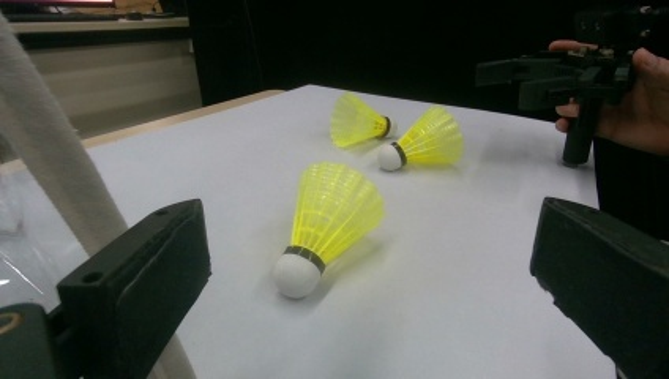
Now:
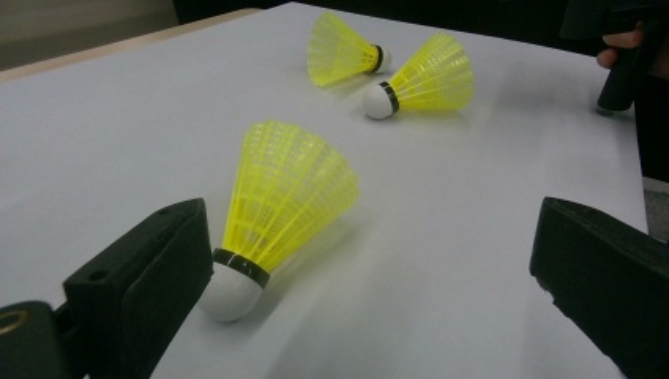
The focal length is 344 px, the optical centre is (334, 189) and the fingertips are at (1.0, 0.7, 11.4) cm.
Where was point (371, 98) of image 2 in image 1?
[384, 155]
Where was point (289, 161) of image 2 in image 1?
[338, 187]
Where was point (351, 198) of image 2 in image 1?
[379, 215]
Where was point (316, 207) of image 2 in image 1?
[356, 219]
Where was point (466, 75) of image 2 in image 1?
[457, 136]
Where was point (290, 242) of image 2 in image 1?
[339, 243]
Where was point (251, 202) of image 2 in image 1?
[312, 215]
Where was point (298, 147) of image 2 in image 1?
[344, 178]
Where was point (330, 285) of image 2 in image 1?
[366, 279]
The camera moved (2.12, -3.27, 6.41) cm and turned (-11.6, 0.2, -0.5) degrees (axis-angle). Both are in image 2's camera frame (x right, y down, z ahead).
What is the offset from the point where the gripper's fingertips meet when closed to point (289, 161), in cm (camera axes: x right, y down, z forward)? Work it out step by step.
Same point in image 1: (338, 187)
Lens distortion: small
With the camera's turn undone = (338, 187) rotated by (11.6, -0.2, 0.5) degrees = (337, 116)
Disparity in x = 337 − 289 = 48 px
Pixels from centre = 337 − 334 = 3 px
Depth = (focal length × move right − pixels from centre × move ahead) ÷ disparity = (344 × 2.12 − 3 × 6.41) ÷ 48 = (729.28 − 19.23) ÷ 48 = 710.05 ÷ 48 = 14.8 cm
Right of the camera = (x − centre x) × depth ÷ focal length = (289 − 334) × 14.8 ÷ 344 = -1.9 cm
Down from the camera = (y − centre y) × depth ÷ focal length = (161 − 189) × 14.8 ÷ 344 = -1.2 cm
Offset = (right, down, depth) − fingertips = (-1.9, -1.2, 14.8) − (1.0, 0.7, 11.4) = (-2.9, -1.9, 3.4) cm
Is that point where the fingertips would close? no
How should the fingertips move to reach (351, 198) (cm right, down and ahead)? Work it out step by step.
Same point in image 1: (379, 215)
Lens distortion: small
With the camera's turn undone = (379, 215) rotated by (11.6, -0.2, 0.5) degrees = (378, 145)
Disparity in y = 145 − 198 = -53 px
Pixels from centre = 145 − 189 = -44 px
Depth = (focal length × move down − pixels from centre × move ahead) ÷ disparity = (344 × (-3.27) − (-44) × 6.41) ÷ (-53) = (-1124.88 − (-282.04)) ÷ (-53) = -842.84 ÷ (-53) = 15.9 cm
Right of the camera = (x − centre x) × depth ÷ focal length = (351 − 334) × 15.9 ÷ 344 = 0.8 cm
Down from the camera = (y − centre y) × depth ÷ focal length = (198 − 189) × 15.9 ÷ 344 = 0.4 cm
Offset = (right, down, depth) − fingertips = (0.8, 0.4, 15.9) − (1.0, 0.7, 11.4) = (-0.2, -0.3, 4.5) cm
Is that point where the fingertips would close? no
